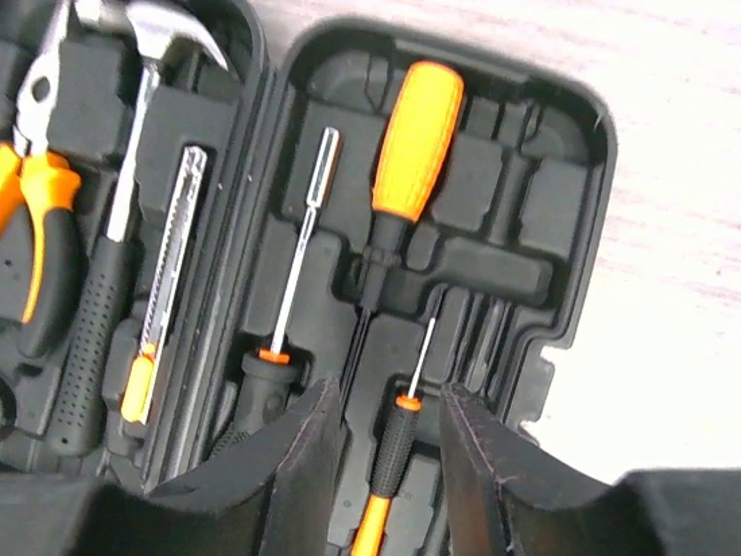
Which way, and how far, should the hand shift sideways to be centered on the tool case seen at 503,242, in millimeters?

49 mm to the right to line up with the tool case seen at 503,242.

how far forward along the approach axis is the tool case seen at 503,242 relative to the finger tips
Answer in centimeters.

Approximately 9.5 cm.

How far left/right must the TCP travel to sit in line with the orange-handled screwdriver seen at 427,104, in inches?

0.6 in to the right.

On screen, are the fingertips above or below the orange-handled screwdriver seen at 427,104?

The fingertips appear below the orange-handled screwdriver seen at 427,104 in the picture.

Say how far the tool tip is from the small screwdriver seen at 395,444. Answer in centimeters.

Around 8.7 cm to the small screwdriver seen at 395,444.

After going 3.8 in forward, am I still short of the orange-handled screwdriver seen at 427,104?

Yes.

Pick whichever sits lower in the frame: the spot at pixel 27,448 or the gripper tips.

The spot at pixel 27,448 is lower in the frame.

